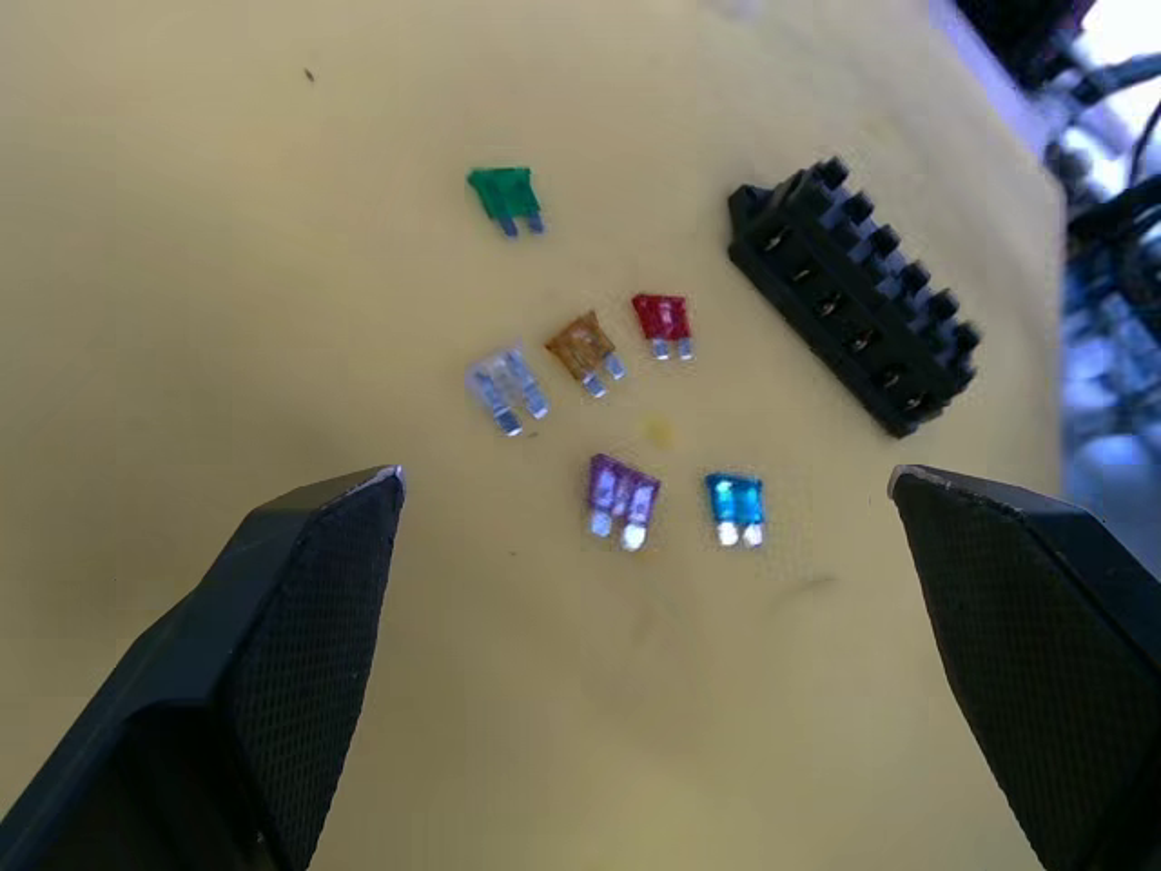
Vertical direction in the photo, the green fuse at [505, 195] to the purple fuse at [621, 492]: down.
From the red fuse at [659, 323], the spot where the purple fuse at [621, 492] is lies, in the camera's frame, 13 mm left, 45 mm down and 32 mm back.
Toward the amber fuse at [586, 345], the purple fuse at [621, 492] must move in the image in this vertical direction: up.
